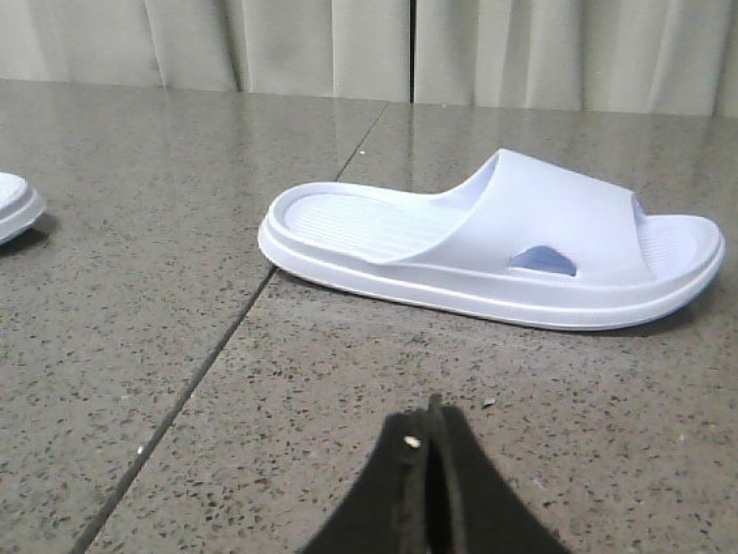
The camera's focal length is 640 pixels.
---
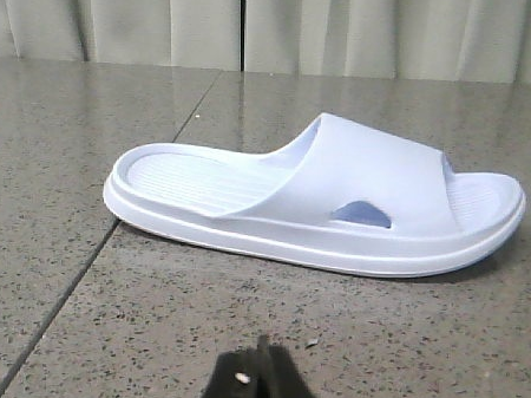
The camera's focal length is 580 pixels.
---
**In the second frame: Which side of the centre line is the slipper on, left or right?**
Right.

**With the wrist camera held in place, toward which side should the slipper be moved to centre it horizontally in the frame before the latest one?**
Left.

